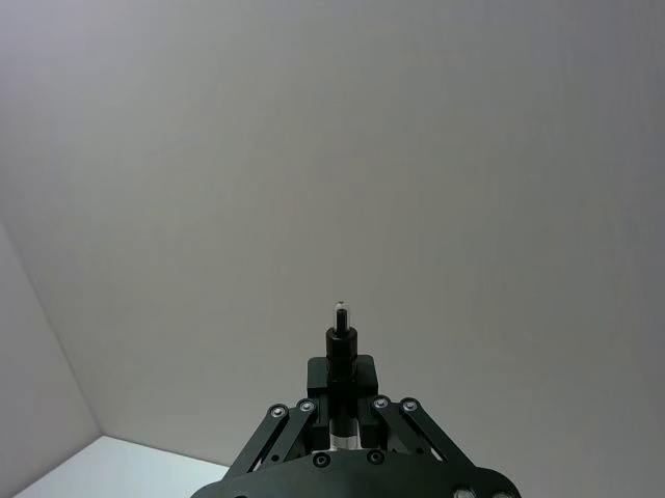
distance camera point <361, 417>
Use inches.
That's 5.9 inches.
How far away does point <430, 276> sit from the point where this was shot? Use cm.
About 30.1 centimetres.
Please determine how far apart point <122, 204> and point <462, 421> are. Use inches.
Just about 16.6 inches.
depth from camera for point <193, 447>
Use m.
0.583 metres from the camera.
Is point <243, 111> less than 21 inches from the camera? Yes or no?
yes
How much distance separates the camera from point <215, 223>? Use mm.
Somewhere near 403 millimetres.
